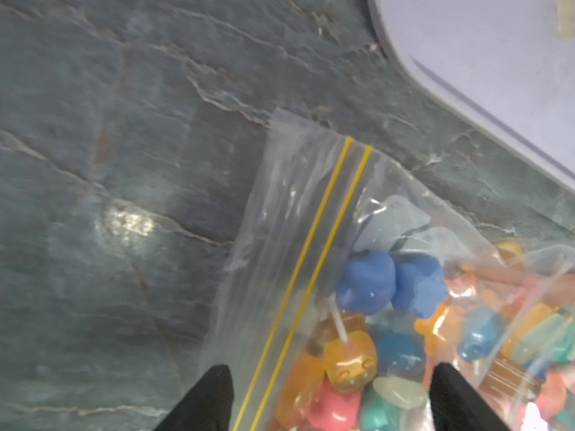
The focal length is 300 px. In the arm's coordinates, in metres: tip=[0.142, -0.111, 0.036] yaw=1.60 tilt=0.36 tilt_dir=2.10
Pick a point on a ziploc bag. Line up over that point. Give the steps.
Ziploc bag: at (334, 402)
Spot straight below the gripper: (303, 329)
Offset right in the image ≈ 0.007 m
Offset up in the image ≈ -0.021 m
Image right, in the arm's axes = (cos(yaw), sin(yaw)) = (cos(1.60), sin(1.60)) = (-0.029, 1.000)
Image up, in the arm's axes = (-sin(yaw), cos(yaw)) = (-1.000, -0.029)
Move = offset right × image right + offset up × image up = 0.007 × (-0.029, 1.000) + (-0.021) × (-1.000, -0.029) = (0.021, 0.008) m
Target = tip + move = (0.142, -0.111) + (0.021, 0.008) = (0.163, -0.103) m
Length of the move = √(0.021² + 0.008²) = 0.022 m
Lined up already (within 0.02 m)? 0.022 ≥ 0.02, so no
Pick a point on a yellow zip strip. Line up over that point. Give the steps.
Yellow zip strip: at (349, 140)
Spot straight below the gripper: (303, 329)
Offset right in the image ≈ 0.017 m
Offset up in the image ≈ 0.069 m
Image right, in the arm's axes = (cos(yaw), sin(yaw)) = (cos(1.60), sin(1.60)) = (-0.029, 1.000)
Image up, in the arm's axes = (-sin(yaw), cos(yaw)) = (-1.000, -0.029)
Move = offset right × image right + offset up × image up = 0.017 × (-0.029, 1.000) + 0.069 × (-1.000, -0.029) = (-0.069, 0.015) m
Target = tip + move = (0.142, -0.111) + (-0.069, 0.015) = (0.073, -0.096) m
Length of the move = √((-0.069)² + 0.015²) = 0.071 m
Lined up already (within 0.02 m)? 0.071 ≥ 0.02, so no
